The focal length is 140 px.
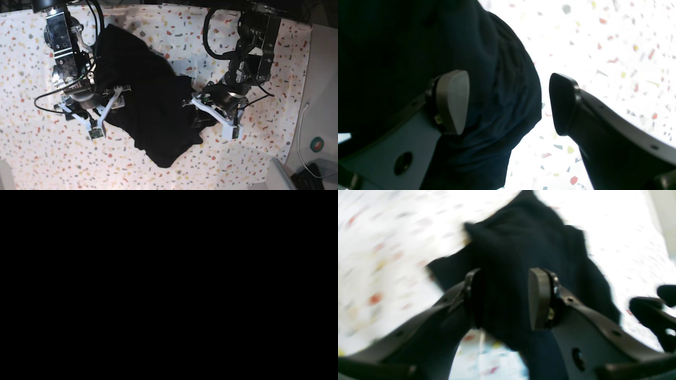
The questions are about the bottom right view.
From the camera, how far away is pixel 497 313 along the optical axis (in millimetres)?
201

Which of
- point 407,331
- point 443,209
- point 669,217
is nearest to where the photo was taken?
point 407,331

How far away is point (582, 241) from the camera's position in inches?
11.41

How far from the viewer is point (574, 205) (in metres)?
0.35

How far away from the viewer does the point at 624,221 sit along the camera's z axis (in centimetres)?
41.3

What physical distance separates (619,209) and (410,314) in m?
0.57

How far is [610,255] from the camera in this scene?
358mm

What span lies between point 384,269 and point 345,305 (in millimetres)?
53

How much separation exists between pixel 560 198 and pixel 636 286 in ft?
0.98

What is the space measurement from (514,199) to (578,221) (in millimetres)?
176

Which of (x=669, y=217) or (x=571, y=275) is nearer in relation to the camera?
(x=571, y=275)

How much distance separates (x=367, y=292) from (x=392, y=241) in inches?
2.63

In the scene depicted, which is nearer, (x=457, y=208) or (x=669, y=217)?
(x=457, y=208)

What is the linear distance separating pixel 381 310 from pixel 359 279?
43mm

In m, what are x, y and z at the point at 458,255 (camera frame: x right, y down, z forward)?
(-0.072, -0.044, 0.202)

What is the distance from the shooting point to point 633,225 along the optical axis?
428 millimetres

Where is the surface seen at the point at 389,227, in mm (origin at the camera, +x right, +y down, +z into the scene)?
(-153, -75, 180)

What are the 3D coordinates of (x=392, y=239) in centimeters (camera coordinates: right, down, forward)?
(-14.7, -6.0, 17.9)

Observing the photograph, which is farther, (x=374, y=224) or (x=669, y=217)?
(x=669, y=217)

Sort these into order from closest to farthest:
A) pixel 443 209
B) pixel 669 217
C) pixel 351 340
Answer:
pixel 351 340 → pixel 443 209 → pixel 669 217

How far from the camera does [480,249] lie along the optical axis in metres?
0.20

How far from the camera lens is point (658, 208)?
52.8 cm

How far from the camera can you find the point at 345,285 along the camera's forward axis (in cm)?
15.3
